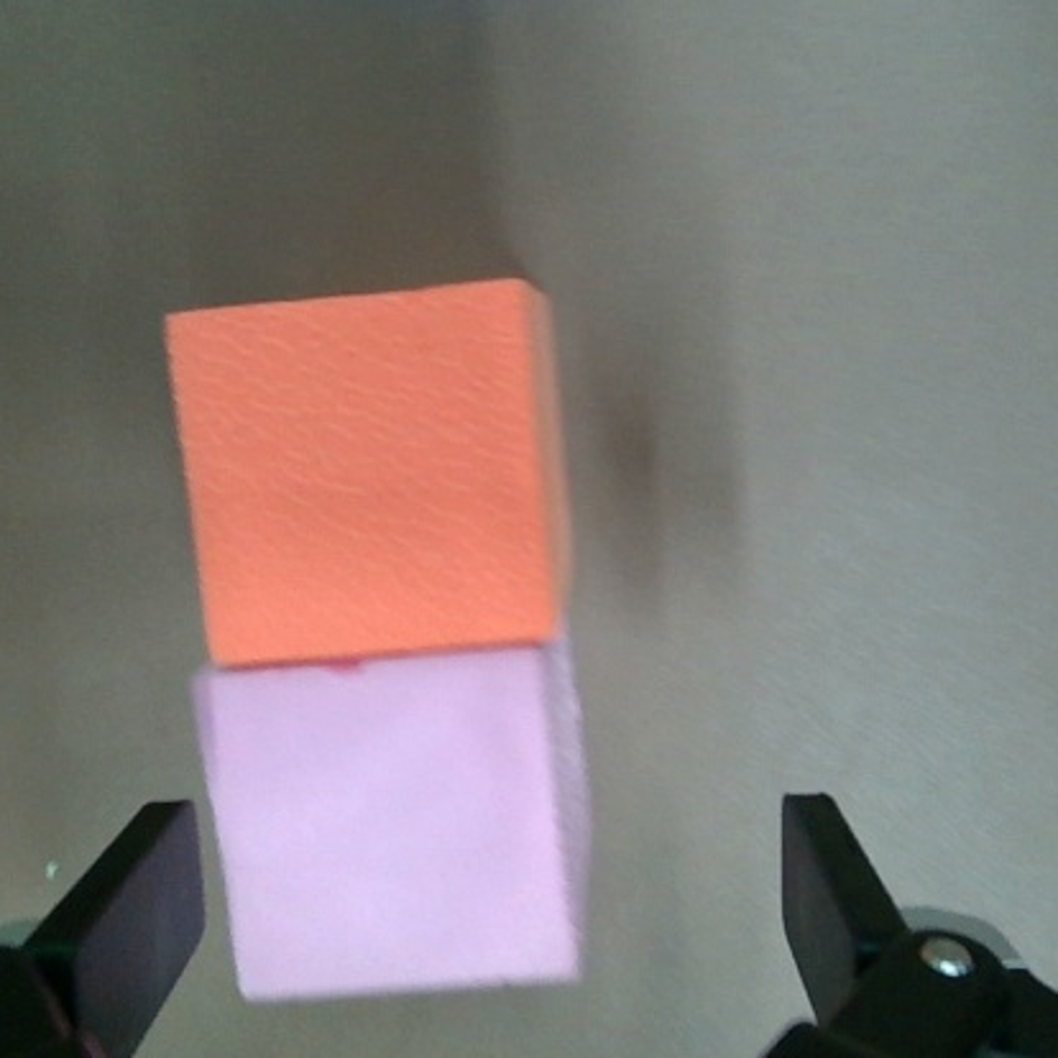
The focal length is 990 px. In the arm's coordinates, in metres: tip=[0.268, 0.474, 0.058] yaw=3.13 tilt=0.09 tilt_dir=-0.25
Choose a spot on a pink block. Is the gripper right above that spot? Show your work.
Pink block: pixel (389, 816)
Spot straight below the gripper: (495, 799)
Gap right in the image ≈ -0.018 m
Gap up in the image ≈ -0.004 m
Image right, in the arm's axes = (cos(yaw), sin(yaw)) = (cos(3.13), sin(3.13)) = (-1.000, 0.012)
Image up, in the arm's axes = (-sin(yaw), cos(yaw)) = (-0.012, -1.000)
Move = gap right · image right + gap up · image up = -0.018 · (-1.000, 0.012) + (-0.004) · (-0.012, -1.000) = (0.018, 0.004) m
Goal = tip + move = (0.268, 0.474) + (0.018, 0.004) = (0.286, 0.478) m
Length of the move = √(0.018² + 0.004²) = 0.018 m
Lined up (within 0.02 m)? 0.018 < 0.02, so yes
